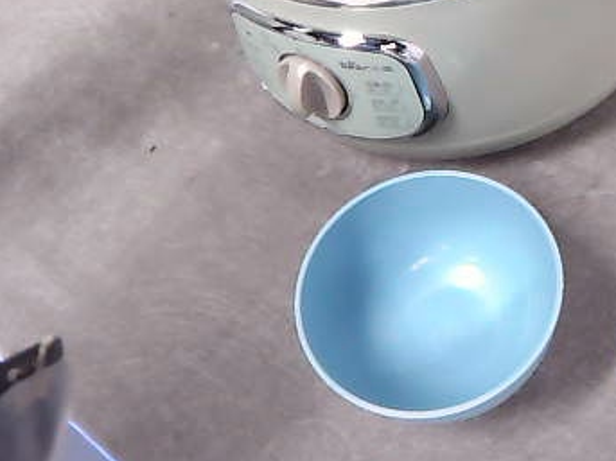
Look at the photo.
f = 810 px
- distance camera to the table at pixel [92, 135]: 22 in
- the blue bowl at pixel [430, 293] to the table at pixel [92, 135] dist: 11 in
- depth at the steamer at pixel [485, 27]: 14 in
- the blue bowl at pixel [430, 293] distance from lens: 16 in
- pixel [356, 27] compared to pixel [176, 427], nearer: Pixel [356, 27]
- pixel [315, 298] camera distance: 15 in
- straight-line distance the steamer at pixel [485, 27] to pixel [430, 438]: 7 in
